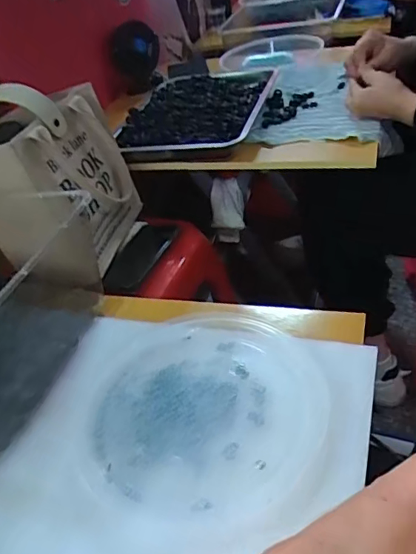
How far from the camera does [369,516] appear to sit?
0.884ft

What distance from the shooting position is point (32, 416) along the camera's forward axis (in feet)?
1.745

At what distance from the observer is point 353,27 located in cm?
123.9

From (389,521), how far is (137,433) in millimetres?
287

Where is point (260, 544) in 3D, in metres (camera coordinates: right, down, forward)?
(0.041, 0.209, 0.395)

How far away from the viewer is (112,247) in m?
0.834

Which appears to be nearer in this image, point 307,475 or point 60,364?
point 307,475

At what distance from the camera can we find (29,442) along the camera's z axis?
0.506m

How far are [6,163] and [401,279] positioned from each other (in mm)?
951

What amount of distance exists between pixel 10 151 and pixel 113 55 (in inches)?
23.01

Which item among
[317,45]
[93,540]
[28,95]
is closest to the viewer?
[93,540]

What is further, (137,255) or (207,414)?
(137,255)

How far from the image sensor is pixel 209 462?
45.9 cm

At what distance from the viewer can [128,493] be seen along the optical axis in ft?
1.470

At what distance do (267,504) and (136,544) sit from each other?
0.364ft

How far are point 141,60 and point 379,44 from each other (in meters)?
0.570

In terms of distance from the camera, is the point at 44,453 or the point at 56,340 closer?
the point at 44,453

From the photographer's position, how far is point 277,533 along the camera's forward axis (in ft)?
1.318

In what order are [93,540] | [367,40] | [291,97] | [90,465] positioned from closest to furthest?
[93,540]
[90,465]
[367,40]
[291,97]

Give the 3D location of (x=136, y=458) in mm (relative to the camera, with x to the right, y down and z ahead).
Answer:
(-67, 170, 476)

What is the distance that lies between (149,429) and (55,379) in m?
0.135

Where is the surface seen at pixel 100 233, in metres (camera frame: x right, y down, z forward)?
(-0.171, -0.069, 0.809)

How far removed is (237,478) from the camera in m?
0.442
